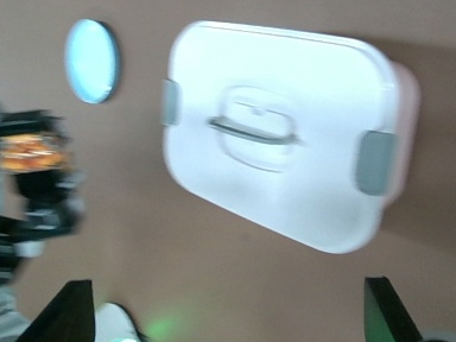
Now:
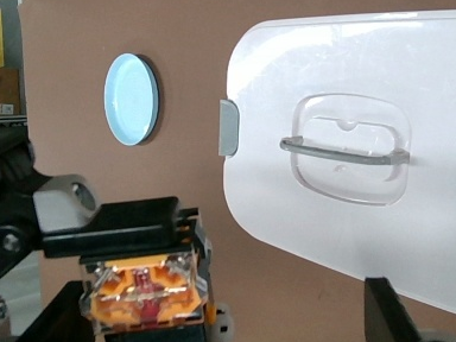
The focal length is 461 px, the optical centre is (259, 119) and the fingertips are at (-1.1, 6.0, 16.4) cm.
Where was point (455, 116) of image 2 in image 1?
[328, 114]
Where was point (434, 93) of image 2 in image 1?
[316, 95]
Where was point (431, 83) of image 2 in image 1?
[315, 88]
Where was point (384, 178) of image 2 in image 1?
[281, 153]
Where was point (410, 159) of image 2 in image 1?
[299, 141]
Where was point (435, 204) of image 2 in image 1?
[312, 175]
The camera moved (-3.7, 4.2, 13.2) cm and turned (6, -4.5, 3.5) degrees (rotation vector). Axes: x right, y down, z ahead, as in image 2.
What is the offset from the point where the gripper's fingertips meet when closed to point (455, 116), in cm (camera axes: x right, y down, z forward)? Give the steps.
Same point in image 1: (328, 114)
Lens distortion: small
Without the rotation = (328, 114) rotated by (-6, 4.5, -3.5) degrees = (367, 157)
Parallax in x = 367 - 455 = -88 px
Pixels from centre = 367 - 259 = 108 px
Depth = (focal length × move right - pixels from centre × move ahead) / parallax = (461 × (-3.7) - 108 × 13.2) / (-88) = (-1705.7 - 1425.6) / (-88) = -3131.3 / (-88) = 35.6 cm
Right of the camera = (x - centre x) × depth / focal length = (455 - 259) × 35.6 / 461 = 15.1 cm
Down from the camera = (y - centre y) × depth / focal length = (116 - 119) × 35.6 / 461 = -0.2 cm
From the fingertips = (right, down, depth) - fingertips = (15.1, -0.2, 35.6) - (-1.1, 6.0, 16.4) = (16.2, -6.2, 19.2) cm
Between the fingers? no
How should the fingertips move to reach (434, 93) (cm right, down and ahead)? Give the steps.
Same point in image 1: (316, 95)
Lens distortion: small
Without the rotation = (316, 95) rotated by (-6, 4.5, -3.5) degrees = (353, 139)
Parallax in x = 353 - 434 = -81 px
Pixels from centre = 353 - 259 = 94 px
Depth = (focal length × move right - pixels from centre × move ahead) / parallax = (461 × (-3.7) - 94 × 13.2) / (-81) = (-1705.7 - 1240.8) / (-81) = -2946.5 / (-81) = 36.4 cm
Right of the camera = (x - centre x) × depth / focal length = (434 - 259) × 36.4 / 461 = 13.8 cm
Down from the camera = (y - centre y) × depth / focal length = (93 - 119) × 36.4 / 461 = -2.1 cm
From the fingertips = (right, down, depth) - fingertips = (13.8, -2.1, 36.4) - (-1.1, 6.0, 16.4) = (14.9, -8.1, 20.0) cm
Between the fingers? no
